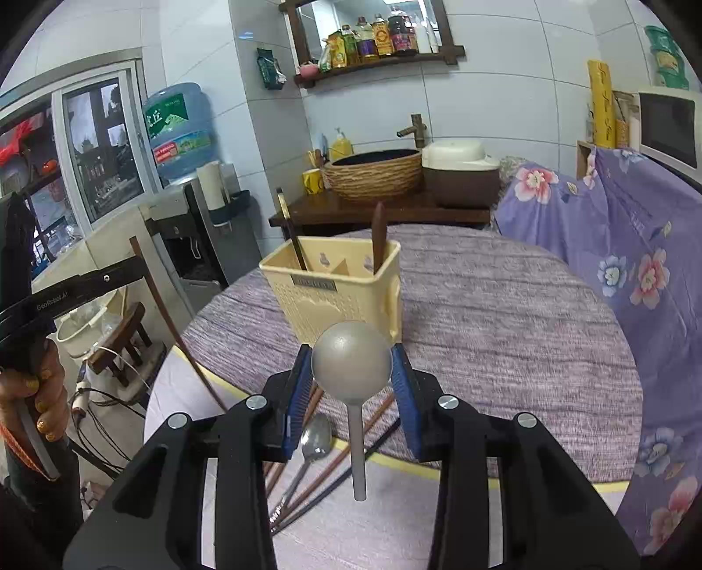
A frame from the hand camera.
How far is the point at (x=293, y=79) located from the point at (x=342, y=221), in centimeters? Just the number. 81.6
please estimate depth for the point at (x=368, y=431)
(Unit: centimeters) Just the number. 25.8
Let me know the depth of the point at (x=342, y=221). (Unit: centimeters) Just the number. 89.4
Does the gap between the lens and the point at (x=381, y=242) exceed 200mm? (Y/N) Y
